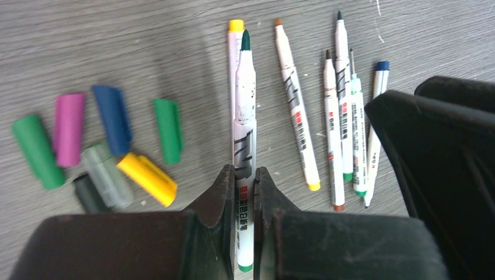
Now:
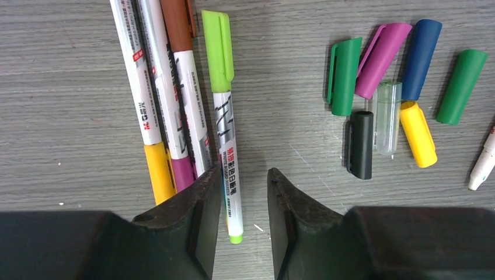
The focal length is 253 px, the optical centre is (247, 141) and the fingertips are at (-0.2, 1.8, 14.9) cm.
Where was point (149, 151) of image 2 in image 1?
out of view
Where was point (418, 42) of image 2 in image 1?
[98, 105]
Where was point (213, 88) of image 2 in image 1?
out of view
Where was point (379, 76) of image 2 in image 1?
[73, 144]
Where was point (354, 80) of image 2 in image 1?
[49, 153]
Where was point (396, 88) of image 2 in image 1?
[95, 149]
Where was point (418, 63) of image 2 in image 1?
[108, 123]
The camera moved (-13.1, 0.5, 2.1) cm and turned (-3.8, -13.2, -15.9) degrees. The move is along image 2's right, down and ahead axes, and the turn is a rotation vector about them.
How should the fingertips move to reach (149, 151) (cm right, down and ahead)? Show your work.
In image 1: out of view, so can't triangulate
Depth ≈ 14.1 cm
Right of the camera = (x − centre x) × depth ÷ focal length = (149 − 247) × 14.1 ÷ 253 = -5.5 cm
Down from the camera = (y − centre y) × depth ÷ focal length = (151 − 141) × 14.1 ÷ 253 = 0.6 cm
From the fingertips = (right, down, depth) − fingertips = (-5.5, 0.6, 14.1) − (-0.2, 1.8, 14.9) = (-5.3, -1.2, -0.8) cm
Would the fingertips close on that exact spot? no
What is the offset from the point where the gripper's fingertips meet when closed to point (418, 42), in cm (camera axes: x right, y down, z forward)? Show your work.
In image 1: (98, 105)
Lens distortion: small
With the camera's turn undone = (98, 105) rotated by (3.8, 13.2, 15.9) degrees = (182, 63)
Shift in x = 182 − 418 = -236 px
Pixels from centre = 182 − 247 = -65 px
Depth = (focal length × move right − pixels from centre × move ahead) ÷ shift = (253 × (-13.1) − (-65) × 2.1) ÷ (-236) = (-3314.3 − (-136.5)) ÷ (-236) = -3177.8 ÷ (-236) = 13.5 cm
Right of the camera ≈ 9.3 cm
Down from the camera ≈ -5.3 cm
From the fingertips = (right, down, depth) − fingertips = (9.3, -5.3, 13.5) − (-0.2, 1.8, 14.9) = (9.5, -7.1, -1.4) cm
Would the fingertips close on that exact spot? no
